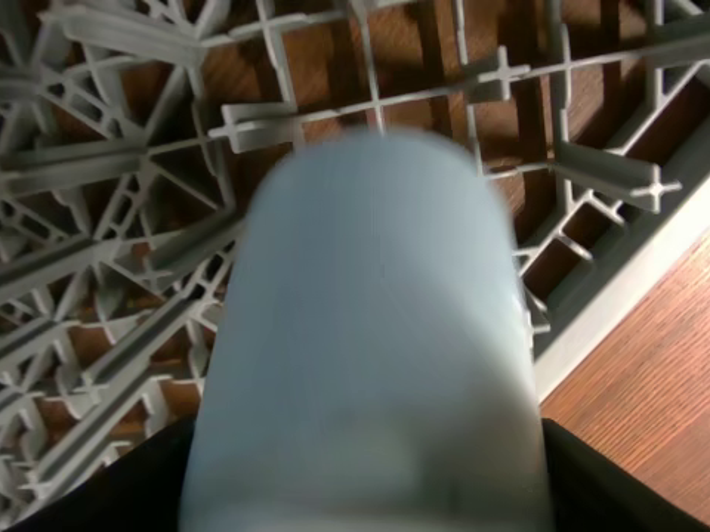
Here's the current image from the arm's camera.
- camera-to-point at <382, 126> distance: 21.9 cm.
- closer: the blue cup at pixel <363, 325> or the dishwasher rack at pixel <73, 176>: The blue cup.
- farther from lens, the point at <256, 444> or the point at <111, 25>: The point at <111, 25>.
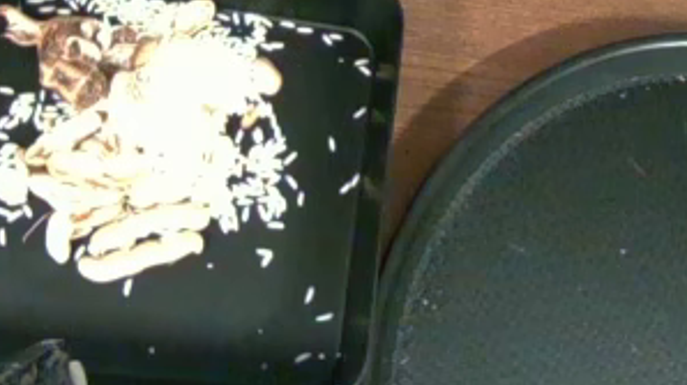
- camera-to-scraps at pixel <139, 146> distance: 33.2 cm.
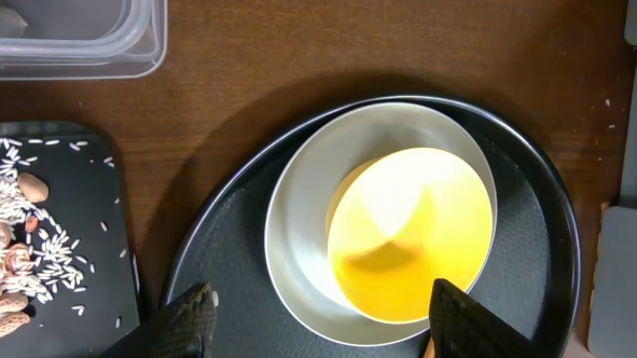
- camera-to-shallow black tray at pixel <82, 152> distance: 21.9 cm.
